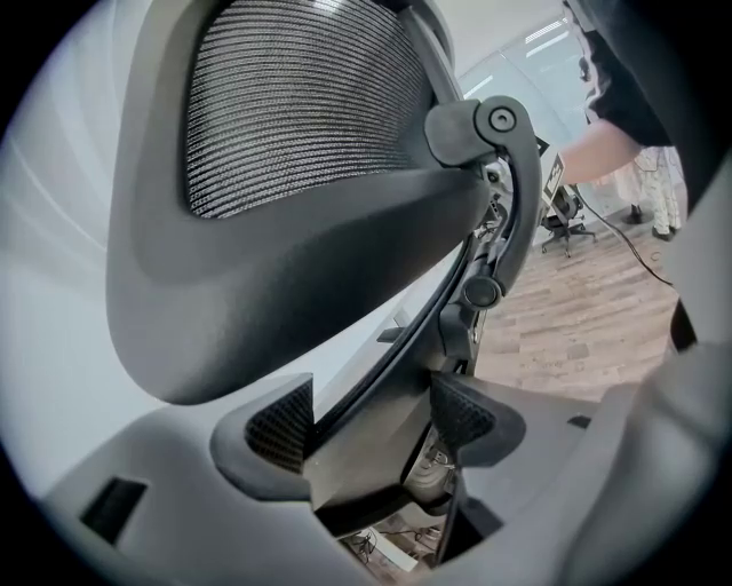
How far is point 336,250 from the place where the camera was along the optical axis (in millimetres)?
76

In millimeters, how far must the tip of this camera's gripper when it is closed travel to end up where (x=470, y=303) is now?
81

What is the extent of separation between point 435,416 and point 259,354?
111mm

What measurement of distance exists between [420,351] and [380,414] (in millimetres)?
45

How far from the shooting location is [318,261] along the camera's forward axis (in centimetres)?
7.2

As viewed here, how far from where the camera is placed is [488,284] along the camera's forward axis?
0.112m

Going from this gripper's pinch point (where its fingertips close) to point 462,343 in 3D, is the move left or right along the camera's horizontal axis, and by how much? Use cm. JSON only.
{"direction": "right", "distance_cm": 6.1}

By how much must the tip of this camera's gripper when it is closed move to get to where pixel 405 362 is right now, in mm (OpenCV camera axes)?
(14, -11, -13)

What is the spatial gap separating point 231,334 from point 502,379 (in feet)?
4.202

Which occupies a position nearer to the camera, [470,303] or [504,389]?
[504,389]

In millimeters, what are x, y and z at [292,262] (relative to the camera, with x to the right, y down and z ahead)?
(-31, -12, 67)

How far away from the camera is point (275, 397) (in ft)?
0.223

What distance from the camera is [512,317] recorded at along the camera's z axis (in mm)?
1175

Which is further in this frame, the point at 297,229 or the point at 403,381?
the point at 403,381

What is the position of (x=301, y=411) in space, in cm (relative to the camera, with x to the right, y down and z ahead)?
(-3.8, 6.7, 8.2)

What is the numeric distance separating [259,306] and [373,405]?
0.077 metres

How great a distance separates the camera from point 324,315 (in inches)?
2.99

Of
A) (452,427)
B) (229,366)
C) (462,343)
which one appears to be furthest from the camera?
(462,343)

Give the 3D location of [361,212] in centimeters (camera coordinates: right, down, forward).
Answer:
(-0.3, -4.0, 8.2)

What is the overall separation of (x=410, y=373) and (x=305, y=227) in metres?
0.098

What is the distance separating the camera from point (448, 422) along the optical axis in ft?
0.270

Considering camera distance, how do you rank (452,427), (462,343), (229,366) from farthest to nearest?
(462,343) > (452,427) > (229,366)

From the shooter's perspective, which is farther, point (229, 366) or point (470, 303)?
point (470, 303)

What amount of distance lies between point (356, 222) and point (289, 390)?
91 millimetres

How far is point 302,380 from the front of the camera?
0.089 m

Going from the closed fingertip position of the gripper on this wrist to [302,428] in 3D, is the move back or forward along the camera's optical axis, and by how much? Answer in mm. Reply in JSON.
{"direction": "back", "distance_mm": 30}

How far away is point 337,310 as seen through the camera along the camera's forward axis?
7.9 cm
